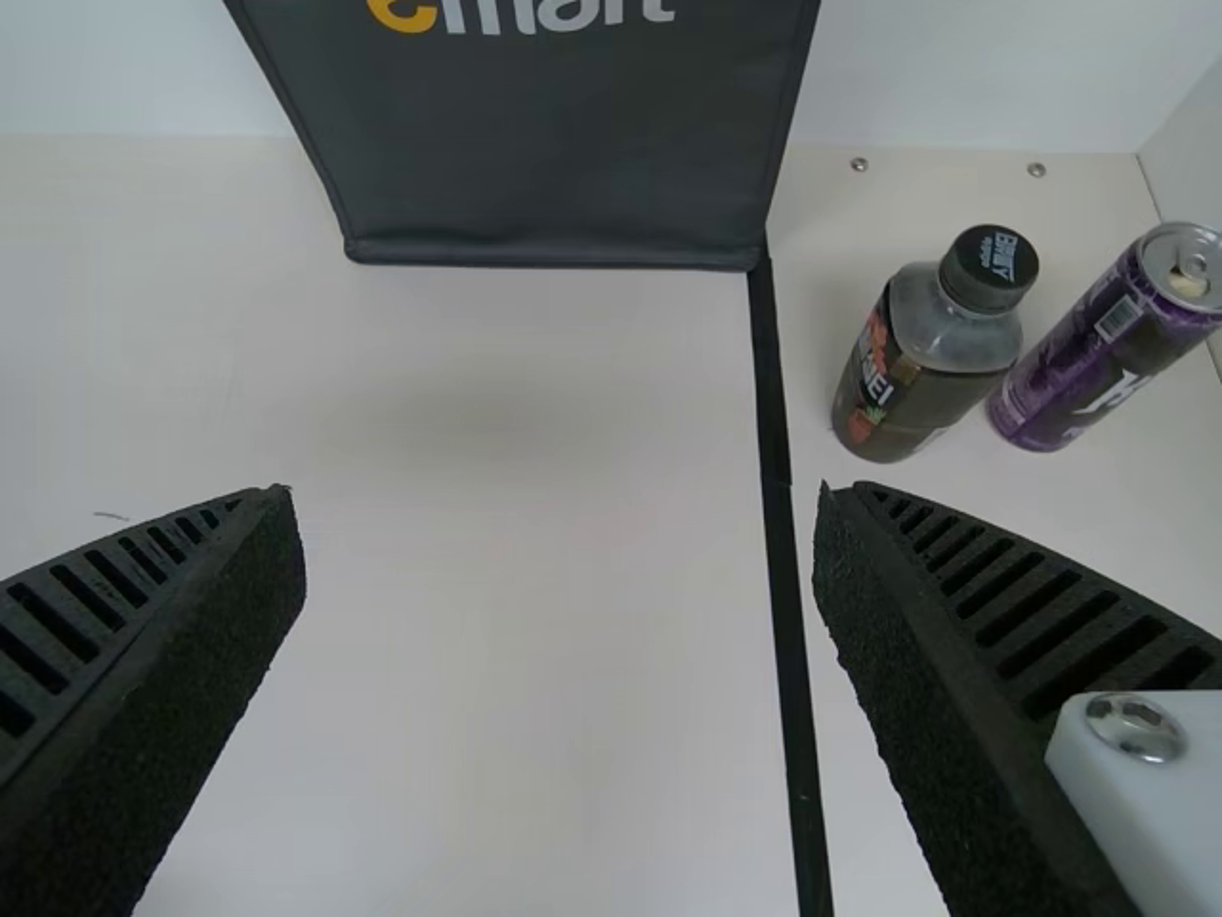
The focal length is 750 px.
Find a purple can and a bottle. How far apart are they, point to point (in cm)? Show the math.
Purple can: pixel (1117, 342), depth ~ 38.6 cm
Bottle: pixel (927, 344), depth ~ 37.4 cm
Difference across the image ~ 10.5 cm
Depth difference = 38.6 - 37.4 = 1.2 cm
Total distance = sqrt(difference across the image**2 + depth difference**2) = sqrt(10.5**2 + 1.2**2) = 10.6 cm
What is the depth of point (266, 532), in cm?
10.1
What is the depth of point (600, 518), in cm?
46.3
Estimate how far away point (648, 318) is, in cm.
52.8
